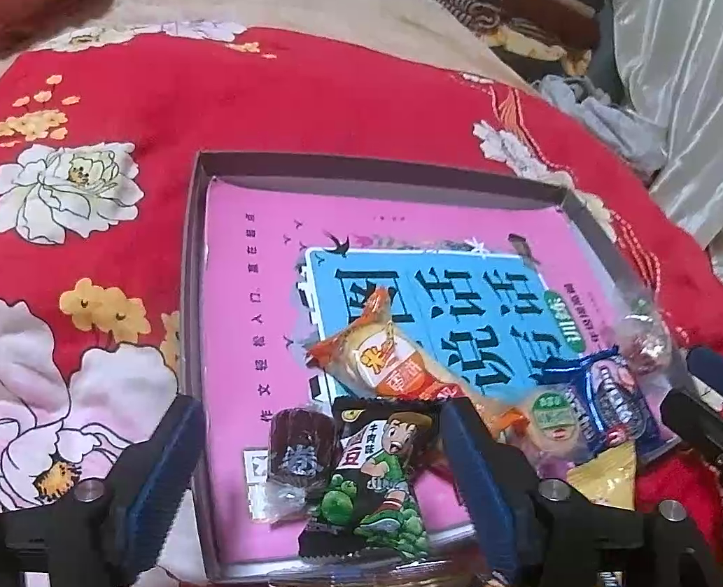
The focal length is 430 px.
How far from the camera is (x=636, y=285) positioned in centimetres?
28.0

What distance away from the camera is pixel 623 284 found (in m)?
0.292

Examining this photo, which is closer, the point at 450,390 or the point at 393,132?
the point at 450,390

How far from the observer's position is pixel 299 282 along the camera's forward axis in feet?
0.754

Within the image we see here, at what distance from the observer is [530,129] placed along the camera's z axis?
516 mm

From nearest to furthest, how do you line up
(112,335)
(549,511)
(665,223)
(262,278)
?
(549,511) → (112,335) → (262,278) → (665,223)

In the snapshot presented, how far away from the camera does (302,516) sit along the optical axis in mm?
150

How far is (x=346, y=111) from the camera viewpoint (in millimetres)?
383

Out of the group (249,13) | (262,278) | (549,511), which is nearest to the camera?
(549,511)

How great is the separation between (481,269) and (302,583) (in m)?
0.220

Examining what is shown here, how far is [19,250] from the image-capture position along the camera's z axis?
16.7cm

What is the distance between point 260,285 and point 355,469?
0.114 meters

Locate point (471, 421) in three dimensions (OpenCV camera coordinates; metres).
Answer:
(0.028, 0.032, 0.102)

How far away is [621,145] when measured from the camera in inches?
47.17

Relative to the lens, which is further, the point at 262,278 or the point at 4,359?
the point at 262,278

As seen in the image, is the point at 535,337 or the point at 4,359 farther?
the point at 535,337

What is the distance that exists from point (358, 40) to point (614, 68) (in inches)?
56.80

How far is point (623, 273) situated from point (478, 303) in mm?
140

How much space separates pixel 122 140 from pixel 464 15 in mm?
1466

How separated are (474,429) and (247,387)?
0.374 ft

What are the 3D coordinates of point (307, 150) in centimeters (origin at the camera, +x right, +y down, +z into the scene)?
(-4.1, -11.2, 32.1)

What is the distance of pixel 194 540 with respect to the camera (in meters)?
0.135

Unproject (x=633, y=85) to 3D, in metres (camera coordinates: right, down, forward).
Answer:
(1.142, -0.843, 1.372)
